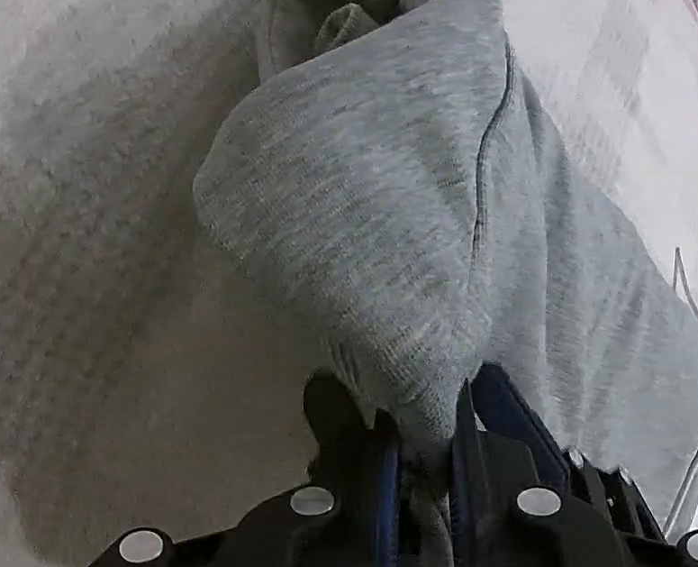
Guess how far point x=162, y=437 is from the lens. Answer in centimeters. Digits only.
17.4
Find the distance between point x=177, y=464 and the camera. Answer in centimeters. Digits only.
17.7
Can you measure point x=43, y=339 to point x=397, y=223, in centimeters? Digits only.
11.9
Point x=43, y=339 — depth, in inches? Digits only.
6.0
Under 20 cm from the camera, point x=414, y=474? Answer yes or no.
yes
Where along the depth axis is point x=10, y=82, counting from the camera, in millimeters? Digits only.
140
